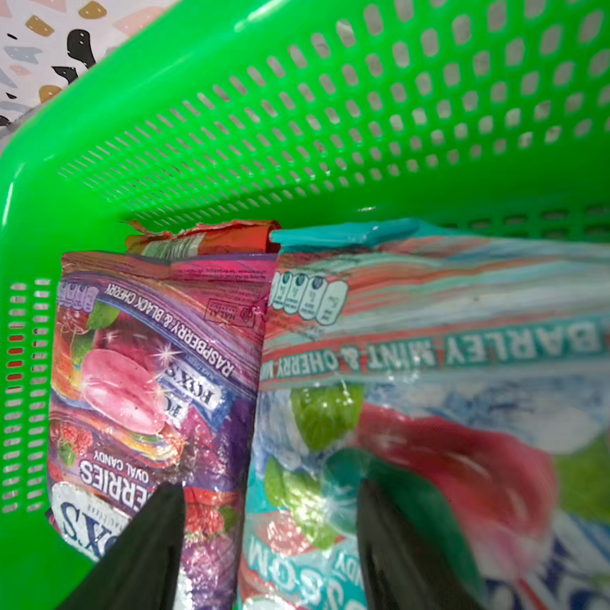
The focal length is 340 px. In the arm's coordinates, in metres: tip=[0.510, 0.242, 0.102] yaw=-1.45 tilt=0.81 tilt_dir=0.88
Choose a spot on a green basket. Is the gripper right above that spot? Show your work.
Green basket: at (557, 119)
Where the gripper would land: (286, 490)
Gap right in the picture ≈ 0.070 m
Gap up in the picture ≈ 0.103 m
Picture right, in the arm's axes = (cos(yaw), sin(yaw)) = (cos(-1.45), sin(-1.45)) = (0.121, -0.993)
Picture up, in the arm's axes = (-sin(yaw), cos(yaw)) = (0.993, 0.121)
Move = gap right · picture right + gap up · picture up = 0.070 · (0.121, -0.993) + 0.103 · (0.993, 0.121) = (0.111, -0.057) m
Target = tip + move = (0.510, 0.242) + (0.111, -0.057) = (0.621, 0.185) m
Length of the move = √(0.111² + (-0.057)²) = 0.125 m
Lined up (within 0.02 m)? 0.125 ≥ 0.02, so no
